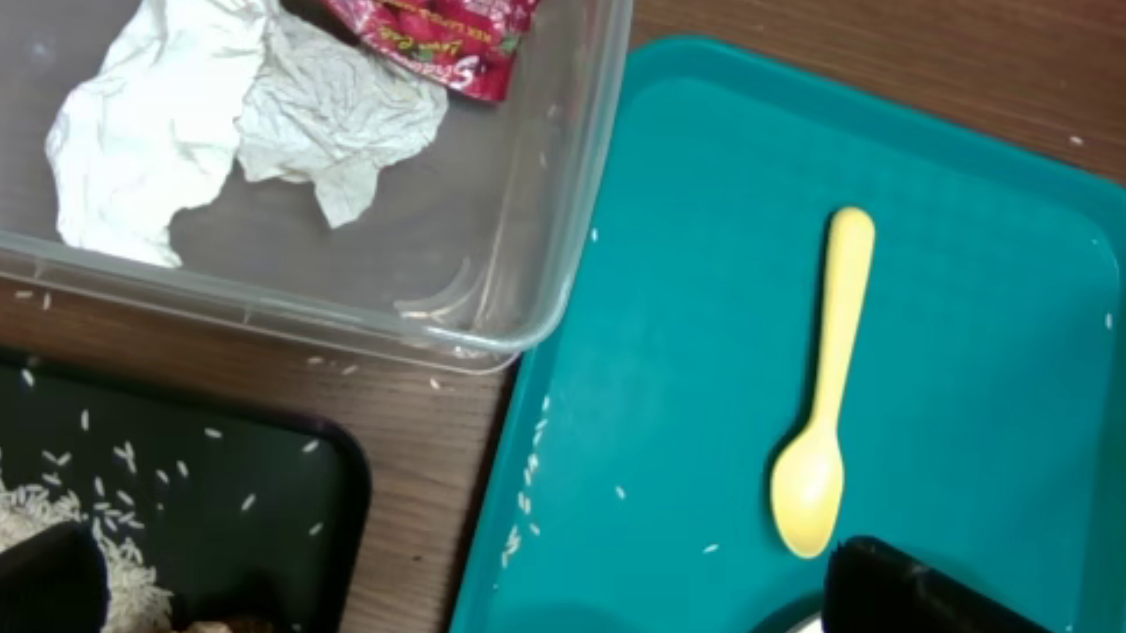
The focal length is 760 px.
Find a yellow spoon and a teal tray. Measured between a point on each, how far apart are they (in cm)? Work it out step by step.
Yellow spoon: at (808, 466), depth ≈ 33.0 cm
Teal tray: at (647, 589), depth ≈ 32.4 cm
Gap across the image ≈ 8.8 cm
Depth gap = 33.0 − 32.4 = 0.6 cm
Total distance = √(gap across the image² + depth gap²) = √(8.8² + 0.6²) = 8.8 cm
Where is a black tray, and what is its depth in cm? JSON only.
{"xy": [245, 564], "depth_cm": 30.3}
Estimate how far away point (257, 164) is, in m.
0.303
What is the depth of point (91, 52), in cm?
31.8
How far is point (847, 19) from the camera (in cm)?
38.2
